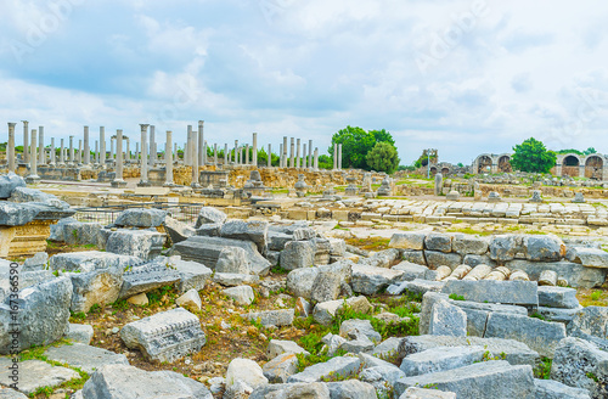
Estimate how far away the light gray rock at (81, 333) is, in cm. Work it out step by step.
Edges: (66, 334), (93, 334)
Real span ≈ 29.1 cm
Span in pixels = 93 - 66 = 27 px
Focal length ≈ 450 px
Depth = focal length × real span / span in pixels = 450 × 29.1 / 27 = 485.0 cm
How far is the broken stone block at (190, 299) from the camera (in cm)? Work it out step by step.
Edges: (175, 300), (201, 300)
Real span ≈ 36.1 cm
Span in pixels = 201 - 175 = 26 px
Depth = focal length × real span / span in pixels = 450 × 36.1 / 26 = 624.8 cm
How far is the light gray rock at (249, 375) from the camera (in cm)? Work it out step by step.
Edges: (225, 380), (268, 380)
Real span ≈ 41.0 cm
Span in pixels = 268 - 225 = 43 px
Depth = focal length × real span / span in pixels = 450 × 41.0 / 43 = 429.1 cm
